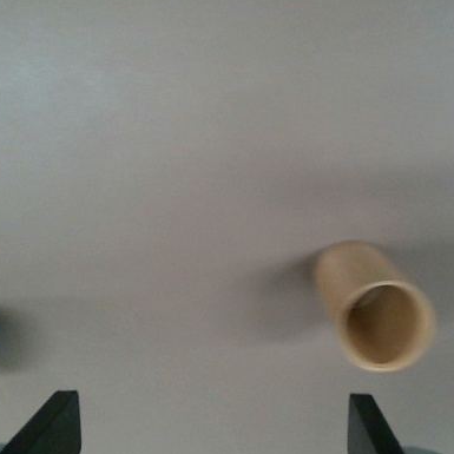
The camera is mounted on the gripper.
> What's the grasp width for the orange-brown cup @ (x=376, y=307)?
The orange-brown cup @ (x=376, y=307): about 7.8 centimetres.
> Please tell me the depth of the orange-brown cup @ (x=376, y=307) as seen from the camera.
Estimated at 47.8 centimetres.
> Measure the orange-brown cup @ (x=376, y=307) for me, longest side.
Looks like 13.9 centimetres.
